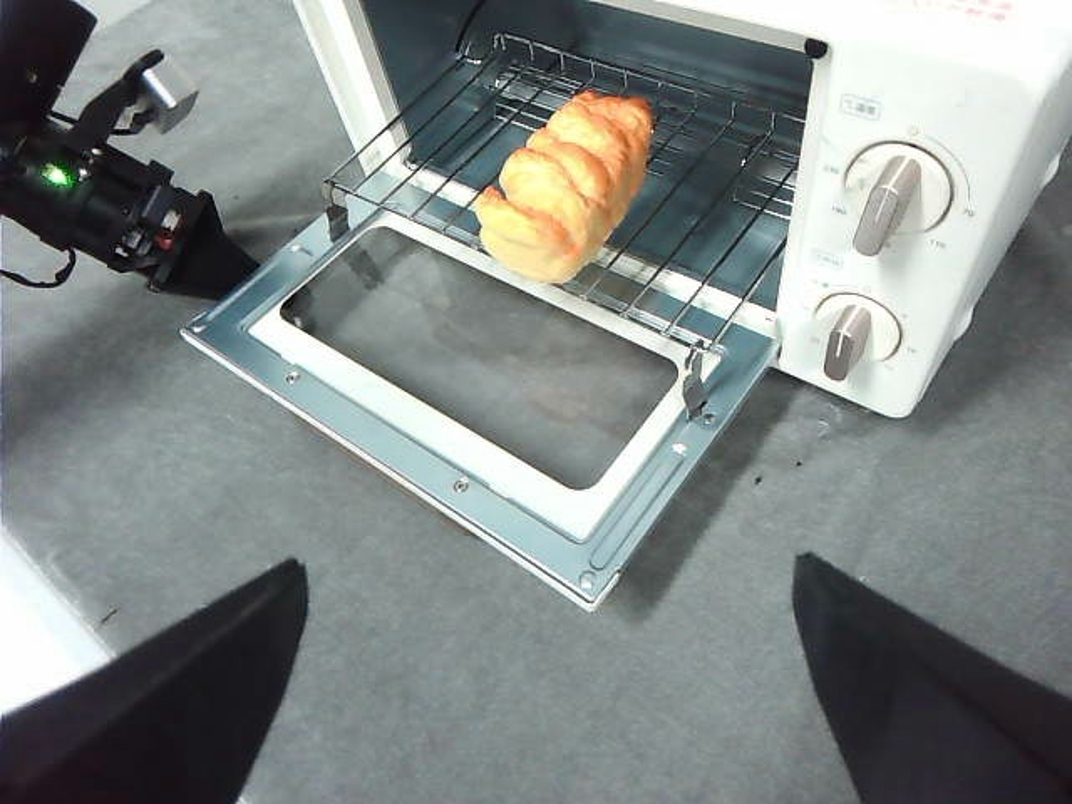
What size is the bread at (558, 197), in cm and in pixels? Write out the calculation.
Physical size ≈ 10.6 cm
Edge pixels: (506, 267), (634, 98)
Apparent size = √((634 − 506)² + (267 − 98)²) = 212 px
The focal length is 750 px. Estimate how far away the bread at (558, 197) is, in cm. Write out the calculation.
Distance = focal length × physical size ÷ apparent size = 750 × 10.6 ÷ 212 = 37.5 cm
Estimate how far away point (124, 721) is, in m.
0.078
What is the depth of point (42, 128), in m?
0.393
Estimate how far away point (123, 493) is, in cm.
42.5
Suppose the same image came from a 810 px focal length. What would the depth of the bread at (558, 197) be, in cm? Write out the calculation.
Distance = focal length × physical size ÷ apparent size = 810 × 10.6 ÷ 212 = 40.5 cm
